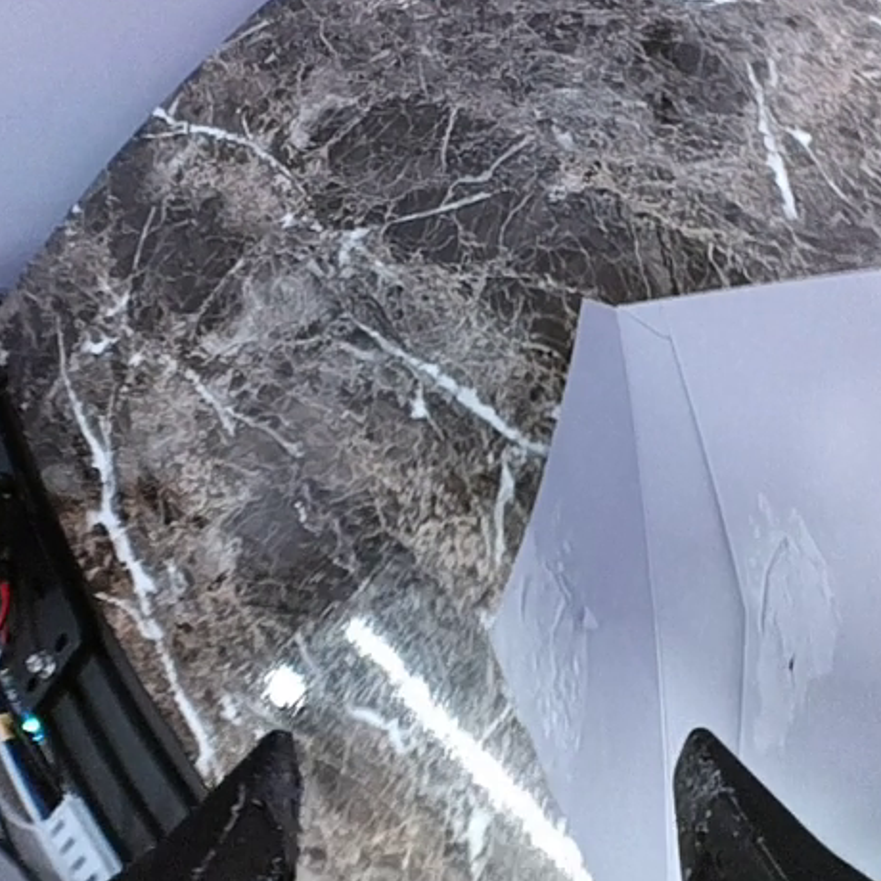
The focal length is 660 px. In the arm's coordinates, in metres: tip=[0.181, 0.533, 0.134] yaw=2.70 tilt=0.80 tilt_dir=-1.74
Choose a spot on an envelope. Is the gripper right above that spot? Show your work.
Envelope: at (747, 565)
Where the gripper would land: (587, 701)
Gap right in the image ≈ 0.054 m
Gap up in the image ≈ 0.040 m
Image right, in the arm's axes = (cos(yaw), sin(yaw)) = (cos(2.70), sin(2.70)) = (-0.904, 0.427)
Image up, in the arm's axes = (-sin(yaw), cos(yaw)) = (-0.427, -0.904)
Move = gap right · image right + gap up · image up = 0.054 · (-0.904, 0.427) + 0.040 · (-0.427, -0.904) = (-0.066, -0.013) m
New position = tip + move = (0.181, 0.533) + (-0.066, -0.013) = (0.115, 0.520) m
Distance to move = √((-0.066)² + (-0.013)²) = 0.067 m
Lined up (within 0.02 m)? 0.067 ≥ 0.02, so no
